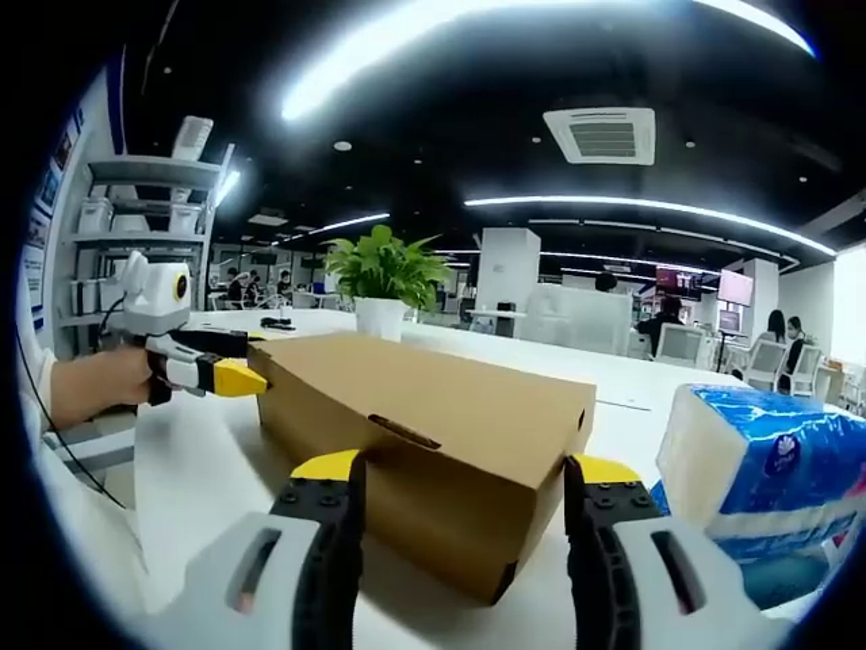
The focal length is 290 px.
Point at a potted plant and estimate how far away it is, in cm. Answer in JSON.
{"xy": [389, 276], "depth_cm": 73.3}
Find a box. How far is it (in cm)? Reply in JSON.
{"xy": [467, 439], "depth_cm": 10.4}
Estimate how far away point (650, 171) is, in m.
2.226
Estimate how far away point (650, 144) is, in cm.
165.8
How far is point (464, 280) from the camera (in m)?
5.830
